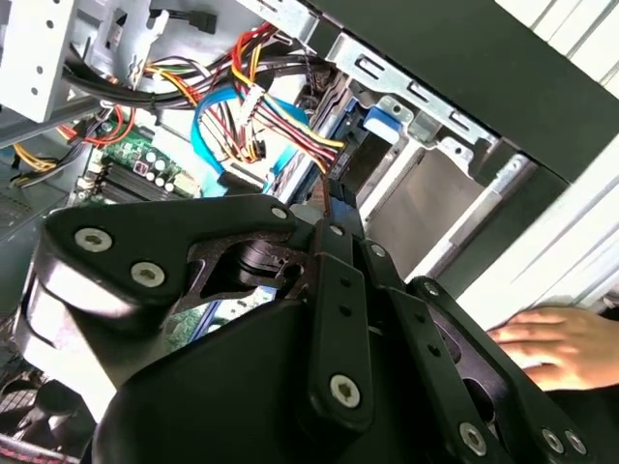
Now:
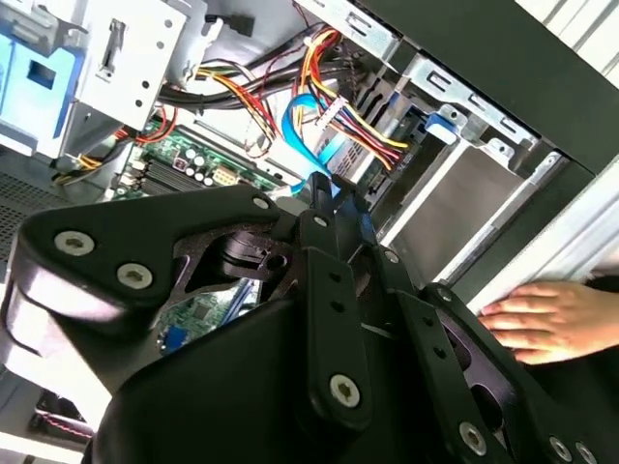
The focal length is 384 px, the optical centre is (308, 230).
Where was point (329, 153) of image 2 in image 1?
[286, 157]
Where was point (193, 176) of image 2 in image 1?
[154, 181]
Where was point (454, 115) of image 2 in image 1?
[397, 109]
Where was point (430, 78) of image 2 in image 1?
[359, 63]
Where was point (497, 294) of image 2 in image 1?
[493, 320]
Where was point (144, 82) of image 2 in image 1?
[38, 67]
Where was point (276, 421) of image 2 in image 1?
on the gripper
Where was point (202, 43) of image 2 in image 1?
[148, 37]
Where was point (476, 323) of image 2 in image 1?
on the gripper
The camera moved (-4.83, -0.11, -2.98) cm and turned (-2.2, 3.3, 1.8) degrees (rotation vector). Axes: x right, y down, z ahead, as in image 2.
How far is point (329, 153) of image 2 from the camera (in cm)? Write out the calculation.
In image 1: (286, 157)
Lens distortion: small
With the camera's turn undone = (286, 157) rotated by (2.2, -3.3, -1.8) degrees = (261, 142)
Shift in x = 261 - 329 = -68 px
Pixels from centre = 261 - 308 = -47 px
Depth = (focal length * move right - pixels from centre * move ahead) / shift = (384 * (-4.83) - (-47) * (-2.98)) / (-68) = (-1854.72 - 140.06) / (-68) = -1994.78 / (-68) = 29.3 cm
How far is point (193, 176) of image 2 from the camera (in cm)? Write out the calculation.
In image 1: (154, 181)
Lens distortion: small
With the camera's turn undone = (154, 181) rotated by (2.2, -3.3, -1.8) degrees = (125, 170)
Shift in x = 125 - 193 = -68 px
Pixels from centre = 125 - 308 = -183 px
Depth = (focal length * move right - pixels from centre * move ahead) / shift = (384 * (-4.83) - (-183) * (-2.98)) / (-68) = (-1854.72 - 545.34) / (-68) = -2400.06 / (-68) = 35.3 cm
